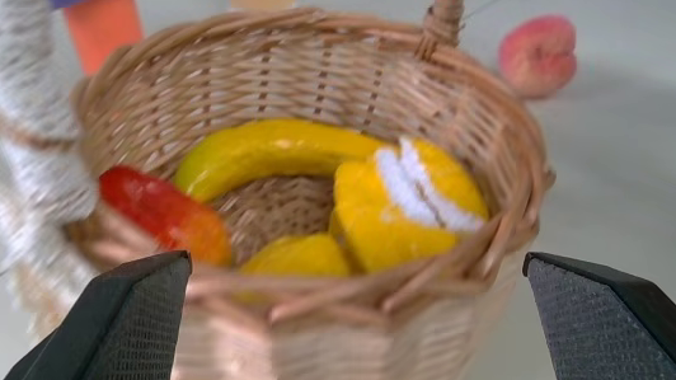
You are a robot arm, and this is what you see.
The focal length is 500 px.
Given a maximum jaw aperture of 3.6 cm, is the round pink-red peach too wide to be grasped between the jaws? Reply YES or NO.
YES.
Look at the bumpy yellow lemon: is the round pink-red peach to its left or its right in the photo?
Right.
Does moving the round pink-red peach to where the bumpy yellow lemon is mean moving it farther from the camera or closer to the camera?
Closer.
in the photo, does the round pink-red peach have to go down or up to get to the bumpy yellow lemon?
Down.
